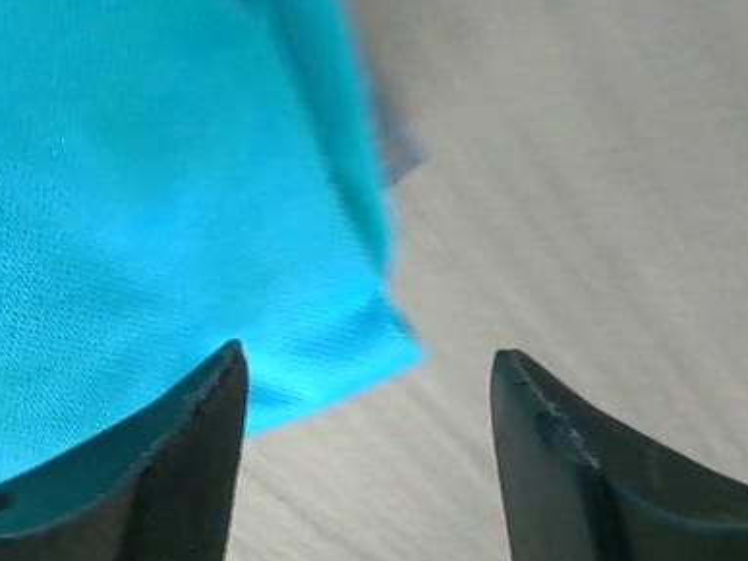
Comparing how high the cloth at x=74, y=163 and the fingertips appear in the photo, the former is higher.
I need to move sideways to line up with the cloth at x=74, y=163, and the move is 6.7 centimeters left.
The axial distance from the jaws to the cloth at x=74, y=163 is 4.5 centimeters.
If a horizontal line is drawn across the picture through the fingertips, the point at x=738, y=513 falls below it.
